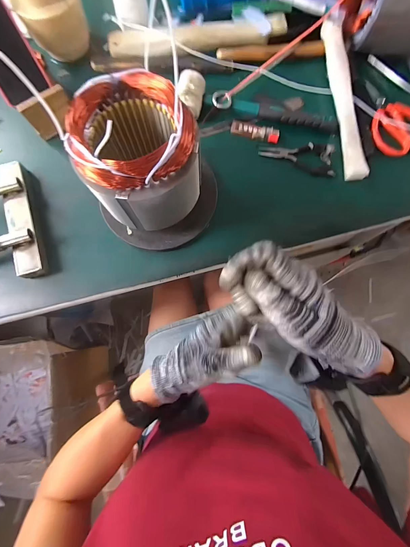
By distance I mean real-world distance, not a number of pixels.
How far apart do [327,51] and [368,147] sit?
0.20 metres

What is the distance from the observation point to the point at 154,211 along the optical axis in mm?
405

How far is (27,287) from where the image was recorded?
16.67 inches

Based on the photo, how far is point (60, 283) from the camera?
42.4 centimetres

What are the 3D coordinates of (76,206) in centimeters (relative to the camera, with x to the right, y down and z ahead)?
(-22.6, -11.8, 45.6)

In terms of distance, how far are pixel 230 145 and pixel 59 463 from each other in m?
0.53

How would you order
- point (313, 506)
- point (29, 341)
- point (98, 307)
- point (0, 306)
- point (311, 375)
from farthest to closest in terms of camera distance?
point (98, 307) → point (29, 341) → point (0, 306) → point (311, 375) → point (313, 506)

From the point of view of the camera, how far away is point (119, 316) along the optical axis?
3.577 feet

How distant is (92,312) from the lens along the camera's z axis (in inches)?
42.58

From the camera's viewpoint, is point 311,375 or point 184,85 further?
point 184,85

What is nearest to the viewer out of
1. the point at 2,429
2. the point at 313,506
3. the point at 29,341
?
the point at 313,506

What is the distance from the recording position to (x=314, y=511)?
0.20 metres

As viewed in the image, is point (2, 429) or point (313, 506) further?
point (2, 429)

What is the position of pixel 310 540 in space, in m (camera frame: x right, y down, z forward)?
(0.074, 0.186, 0.181)

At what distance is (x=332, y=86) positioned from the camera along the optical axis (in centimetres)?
47.2

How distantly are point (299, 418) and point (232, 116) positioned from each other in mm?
547

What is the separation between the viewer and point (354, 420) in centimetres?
48.3

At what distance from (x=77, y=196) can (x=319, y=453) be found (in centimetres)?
60.0

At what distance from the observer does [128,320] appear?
1.09m

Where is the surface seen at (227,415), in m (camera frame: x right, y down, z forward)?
(0.034, 0.213, 0.391)

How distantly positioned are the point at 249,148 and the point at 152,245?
249mm

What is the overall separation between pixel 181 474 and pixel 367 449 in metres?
0.38
